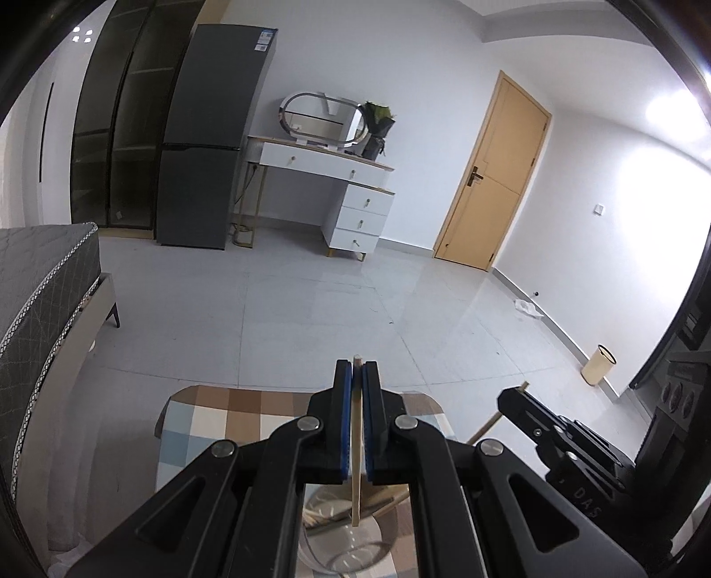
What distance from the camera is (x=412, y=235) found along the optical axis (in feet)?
8.14

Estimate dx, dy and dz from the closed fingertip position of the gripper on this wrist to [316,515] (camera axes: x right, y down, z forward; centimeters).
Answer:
(-3.7, 17.5, 7.9)

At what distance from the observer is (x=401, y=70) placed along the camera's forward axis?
1.50 meters

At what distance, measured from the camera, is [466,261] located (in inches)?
111.49

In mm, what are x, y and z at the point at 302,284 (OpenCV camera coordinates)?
(-289, -105, 1513)

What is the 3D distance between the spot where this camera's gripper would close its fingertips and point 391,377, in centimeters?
103.4

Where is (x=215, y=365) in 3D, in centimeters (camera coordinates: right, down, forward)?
(-50.0, 22.3, 87.7)

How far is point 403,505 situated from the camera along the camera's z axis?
14.26 inches

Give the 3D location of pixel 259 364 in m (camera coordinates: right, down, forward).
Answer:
(-0.354, 0.227, 0.958)

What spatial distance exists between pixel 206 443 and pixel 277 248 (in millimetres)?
1566

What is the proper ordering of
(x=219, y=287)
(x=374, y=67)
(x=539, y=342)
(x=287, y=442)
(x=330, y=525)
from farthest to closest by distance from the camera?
(x=539, y=342) > (x=374, y=67) > (x=219, y=287) > (x=330, y=525) > (x=287, y=442)

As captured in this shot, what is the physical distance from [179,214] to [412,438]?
1.71m

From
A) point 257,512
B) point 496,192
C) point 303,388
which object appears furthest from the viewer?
point 496,192

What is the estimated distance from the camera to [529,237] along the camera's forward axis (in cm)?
250.0

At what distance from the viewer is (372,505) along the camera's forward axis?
0.783 feet

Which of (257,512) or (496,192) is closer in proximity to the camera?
(257,512)

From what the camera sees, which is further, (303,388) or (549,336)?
(549,336)

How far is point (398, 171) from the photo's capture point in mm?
2051

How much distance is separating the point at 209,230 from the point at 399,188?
1534mm

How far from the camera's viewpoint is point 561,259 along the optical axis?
6.933 ft

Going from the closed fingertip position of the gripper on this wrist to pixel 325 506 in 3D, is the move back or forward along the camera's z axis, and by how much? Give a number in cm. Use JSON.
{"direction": "forward", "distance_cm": 9.6}

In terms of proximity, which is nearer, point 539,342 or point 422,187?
point 539,342

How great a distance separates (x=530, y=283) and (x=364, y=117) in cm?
229.6

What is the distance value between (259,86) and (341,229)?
1.08 m

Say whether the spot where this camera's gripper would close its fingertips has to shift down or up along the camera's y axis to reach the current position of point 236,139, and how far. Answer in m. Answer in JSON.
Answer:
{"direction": "up", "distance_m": 0.902}

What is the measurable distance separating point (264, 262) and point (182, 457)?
138.1cm

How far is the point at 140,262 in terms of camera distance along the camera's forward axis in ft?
3.84
